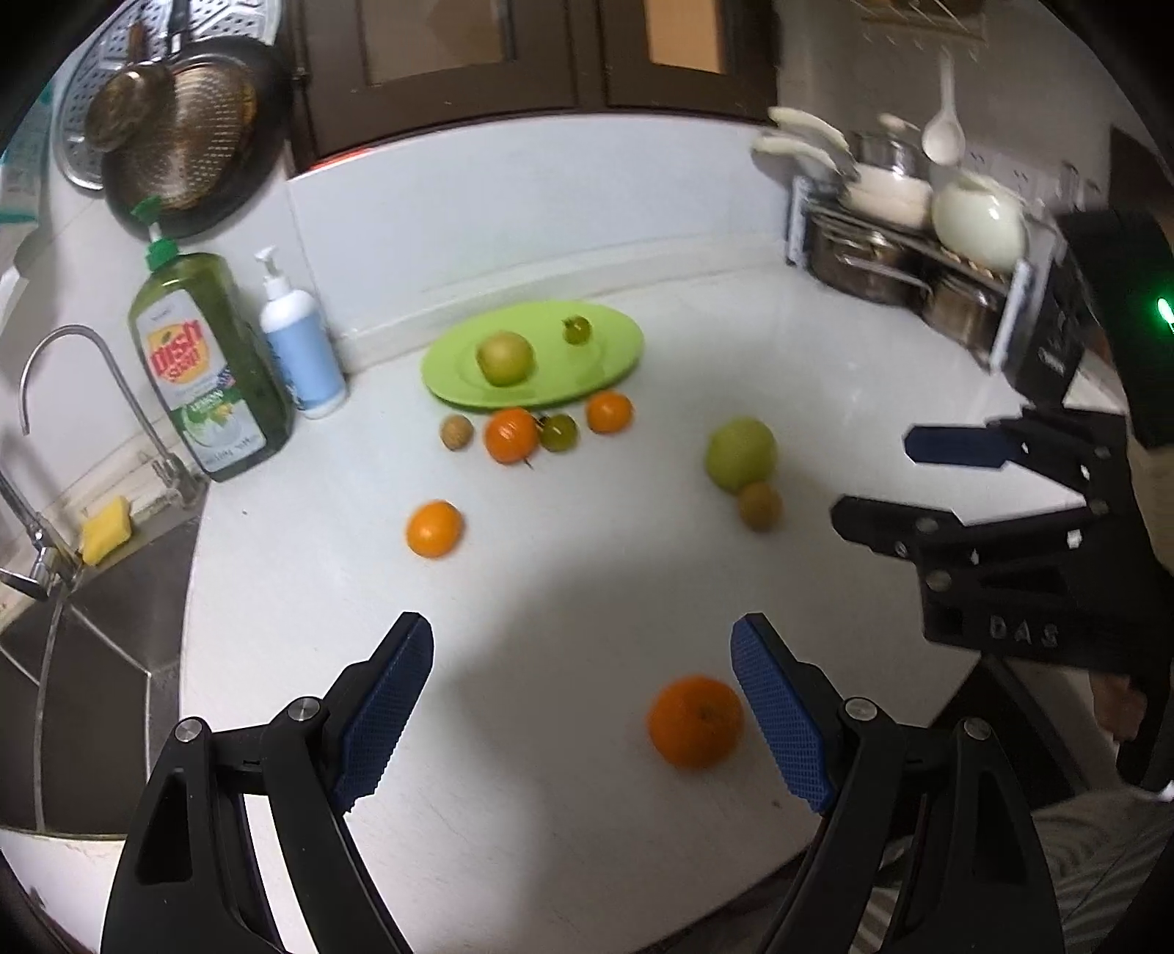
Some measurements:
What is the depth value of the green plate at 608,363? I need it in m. 0.405 m
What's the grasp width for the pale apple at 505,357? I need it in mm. 50 mm
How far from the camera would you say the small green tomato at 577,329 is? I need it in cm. 44.1 cm
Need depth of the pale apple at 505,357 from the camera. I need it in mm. 381 mm
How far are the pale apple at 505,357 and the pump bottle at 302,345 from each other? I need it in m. 0.206 m
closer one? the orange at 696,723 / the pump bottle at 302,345 the orange
